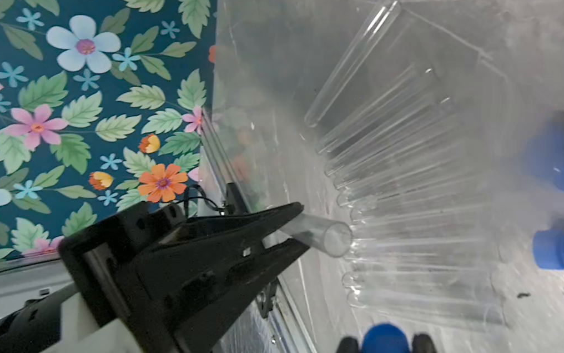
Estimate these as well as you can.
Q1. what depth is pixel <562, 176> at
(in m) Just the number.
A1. 0.14

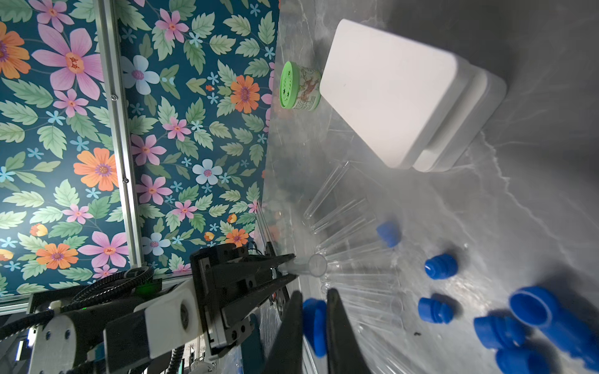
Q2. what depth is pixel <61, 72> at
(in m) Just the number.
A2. 0.50

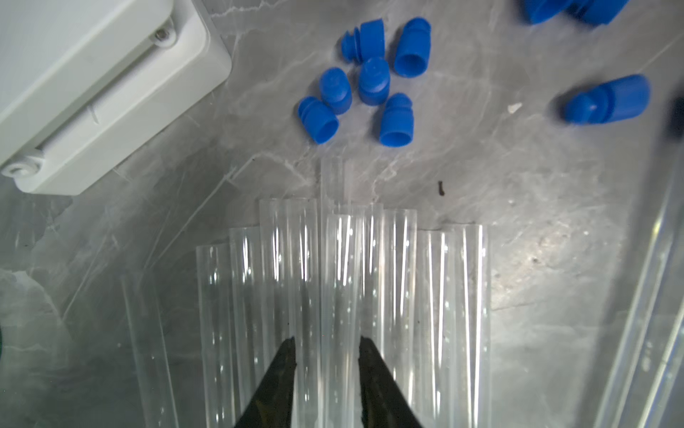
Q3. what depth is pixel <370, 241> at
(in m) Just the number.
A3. 0.12

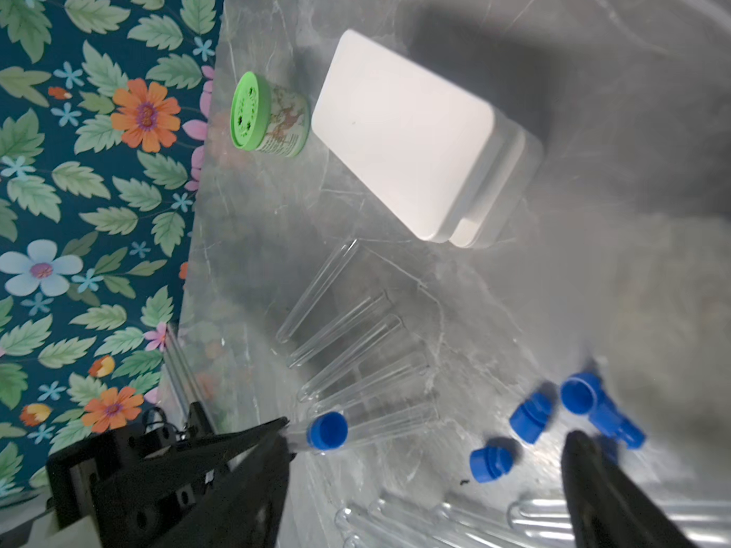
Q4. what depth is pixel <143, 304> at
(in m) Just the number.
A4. 0.73

